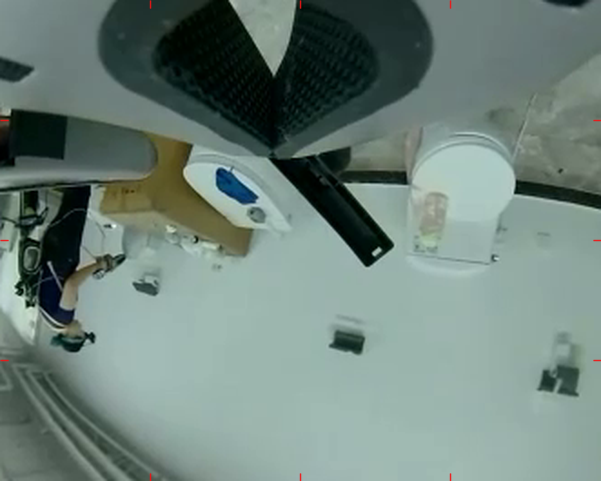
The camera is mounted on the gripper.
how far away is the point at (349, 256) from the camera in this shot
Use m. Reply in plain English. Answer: About 1.57 m.
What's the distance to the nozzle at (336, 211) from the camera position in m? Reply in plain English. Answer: I'd estimate 0.35 m.
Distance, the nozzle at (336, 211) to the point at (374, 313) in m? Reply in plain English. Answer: I get 1.20 m.
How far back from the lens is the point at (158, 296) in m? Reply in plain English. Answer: I'd estimate 2.02 m.
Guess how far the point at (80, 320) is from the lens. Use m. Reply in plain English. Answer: Estimated at 2.41 m.
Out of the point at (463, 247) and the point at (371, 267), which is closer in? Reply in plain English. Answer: The nearer one is the point at (463, 247).
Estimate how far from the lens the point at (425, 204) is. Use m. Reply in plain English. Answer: That's 0.96 m.
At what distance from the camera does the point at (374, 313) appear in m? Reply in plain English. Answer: About 1.42 m from the camera.
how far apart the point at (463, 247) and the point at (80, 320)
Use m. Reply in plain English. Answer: 3.48 m or so.
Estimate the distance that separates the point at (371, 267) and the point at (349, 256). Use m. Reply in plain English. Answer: Just about 0.14 m.
